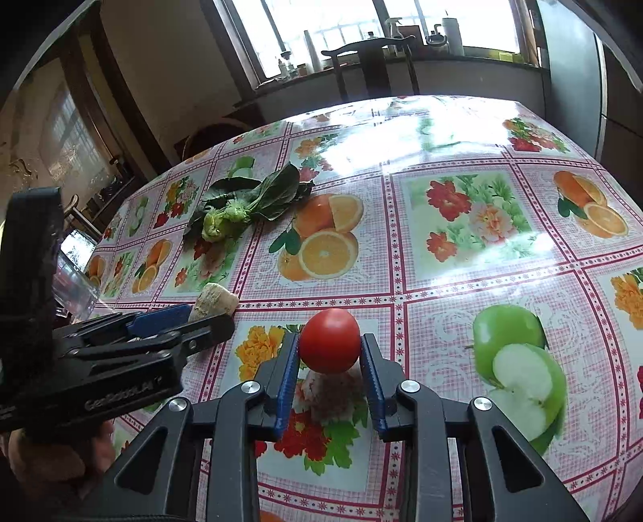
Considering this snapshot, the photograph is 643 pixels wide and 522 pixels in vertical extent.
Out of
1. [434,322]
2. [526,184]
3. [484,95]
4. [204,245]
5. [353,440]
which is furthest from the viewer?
[484,95]

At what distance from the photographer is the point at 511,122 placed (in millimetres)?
194

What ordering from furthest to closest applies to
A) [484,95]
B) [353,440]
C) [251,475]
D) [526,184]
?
[484,95] > [526,184] > [353,440] > [251,475]

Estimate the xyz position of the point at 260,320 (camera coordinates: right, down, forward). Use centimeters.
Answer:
(-4.7, 3.1, 16.8)

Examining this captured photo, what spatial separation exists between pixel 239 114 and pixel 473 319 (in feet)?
5.509

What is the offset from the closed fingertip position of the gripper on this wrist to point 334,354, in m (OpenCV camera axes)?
(0.002, -0.001, -0.021)

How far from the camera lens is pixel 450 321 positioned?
12.2 centimetres

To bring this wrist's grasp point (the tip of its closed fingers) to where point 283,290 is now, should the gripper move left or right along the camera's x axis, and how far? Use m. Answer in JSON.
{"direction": "left", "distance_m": 0.034}

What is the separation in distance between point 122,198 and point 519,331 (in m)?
1.702

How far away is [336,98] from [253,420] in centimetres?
143.1

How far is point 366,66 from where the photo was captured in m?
0.863

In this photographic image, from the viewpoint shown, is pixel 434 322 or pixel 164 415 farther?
pixel 434 322

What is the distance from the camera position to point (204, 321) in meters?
0.135

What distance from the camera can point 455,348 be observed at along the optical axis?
0.112 metres

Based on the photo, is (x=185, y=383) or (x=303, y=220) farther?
(x=303, y=220)

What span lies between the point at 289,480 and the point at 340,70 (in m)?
1.406

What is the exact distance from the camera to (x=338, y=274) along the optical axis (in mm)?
170

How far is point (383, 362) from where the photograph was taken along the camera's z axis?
96 mm

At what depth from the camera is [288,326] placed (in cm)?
15.8

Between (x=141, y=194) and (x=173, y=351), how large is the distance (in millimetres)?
463

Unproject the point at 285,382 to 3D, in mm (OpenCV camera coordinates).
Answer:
(-15, 39, 84)

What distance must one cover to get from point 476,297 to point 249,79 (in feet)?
5.397

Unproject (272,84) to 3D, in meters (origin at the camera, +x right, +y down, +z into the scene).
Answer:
(-0.328, -1.128, 1.103)

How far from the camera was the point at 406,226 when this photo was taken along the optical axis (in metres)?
0.173

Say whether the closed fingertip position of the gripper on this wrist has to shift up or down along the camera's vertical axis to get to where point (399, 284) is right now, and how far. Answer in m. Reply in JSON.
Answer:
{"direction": "up", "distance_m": 0.032}

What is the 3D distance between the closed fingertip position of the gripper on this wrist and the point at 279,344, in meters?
0.040
